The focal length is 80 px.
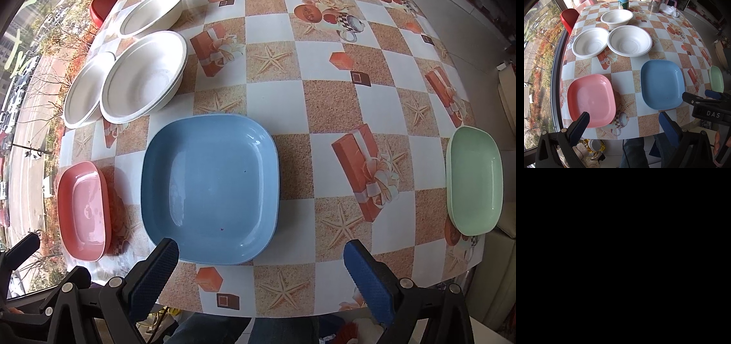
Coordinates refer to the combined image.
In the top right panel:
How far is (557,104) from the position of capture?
1.855ft

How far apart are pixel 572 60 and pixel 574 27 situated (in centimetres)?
22.5

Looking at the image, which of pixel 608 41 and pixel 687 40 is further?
pixel 687 40

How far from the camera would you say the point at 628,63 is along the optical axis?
9.54 inches

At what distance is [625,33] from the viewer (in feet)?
0.789

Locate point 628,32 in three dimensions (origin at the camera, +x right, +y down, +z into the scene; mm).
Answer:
(6, -174, 242)

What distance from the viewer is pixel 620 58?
24.6 centimetres

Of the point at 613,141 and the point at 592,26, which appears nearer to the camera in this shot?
the point at 592,26

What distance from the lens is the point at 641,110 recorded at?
214mm

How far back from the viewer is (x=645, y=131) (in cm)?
20.1

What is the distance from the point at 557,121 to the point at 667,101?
34.71 inches

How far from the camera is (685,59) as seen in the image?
0.837ft

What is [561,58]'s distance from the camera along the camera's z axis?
699 millimetres

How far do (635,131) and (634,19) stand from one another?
0.436 m

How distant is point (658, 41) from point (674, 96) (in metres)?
0.203

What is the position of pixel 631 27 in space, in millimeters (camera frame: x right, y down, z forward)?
(15, -185, 225)

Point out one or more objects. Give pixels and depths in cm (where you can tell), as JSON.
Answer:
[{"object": "crumpled white tissue", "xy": [670, 9]}, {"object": "pink plate", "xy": [591, 100], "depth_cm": 21.3}, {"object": "red chair", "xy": [568, 19]}, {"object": "metal tumbler", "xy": [654, 4]}]

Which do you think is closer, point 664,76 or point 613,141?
point 664,76
